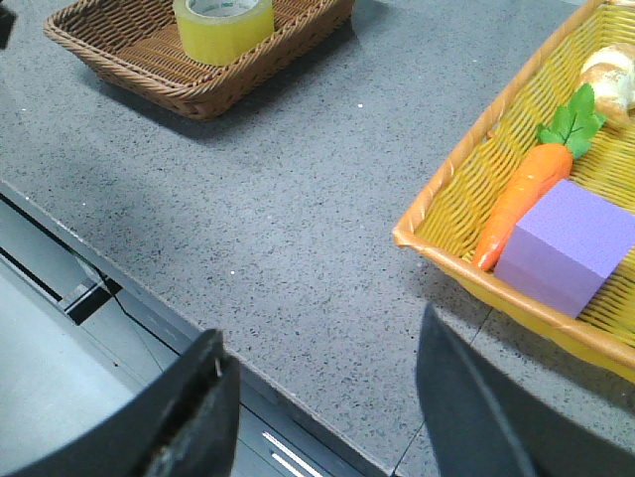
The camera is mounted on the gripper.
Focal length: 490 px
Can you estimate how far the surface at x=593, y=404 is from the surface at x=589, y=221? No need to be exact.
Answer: Around 115 mm.
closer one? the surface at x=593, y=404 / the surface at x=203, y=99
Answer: The surface at x=593, y=404.
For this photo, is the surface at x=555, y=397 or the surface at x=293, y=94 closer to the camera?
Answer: The surface at x=555, y=397.
